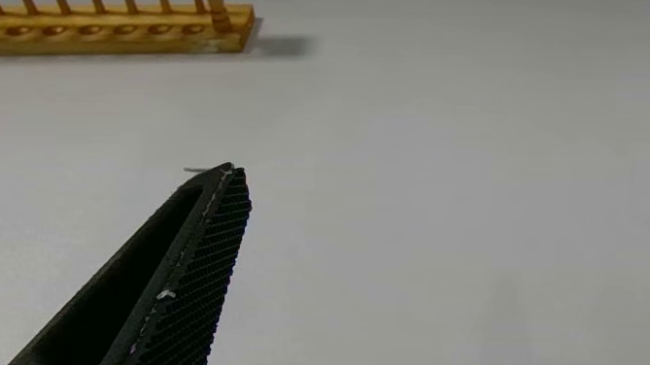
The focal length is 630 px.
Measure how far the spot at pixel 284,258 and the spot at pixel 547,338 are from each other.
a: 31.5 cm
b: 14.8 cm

b

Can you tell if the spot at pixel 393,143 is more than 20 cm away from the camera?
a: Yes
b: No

a

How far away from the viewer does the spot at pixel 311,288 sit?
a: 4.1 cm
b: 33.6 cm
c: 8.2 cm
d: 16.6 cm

b

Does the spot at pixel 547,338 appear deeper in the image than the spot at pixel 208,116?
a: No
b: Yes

a

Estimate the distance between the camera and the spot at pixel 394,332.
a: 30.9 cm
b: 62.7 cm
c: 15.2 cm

a

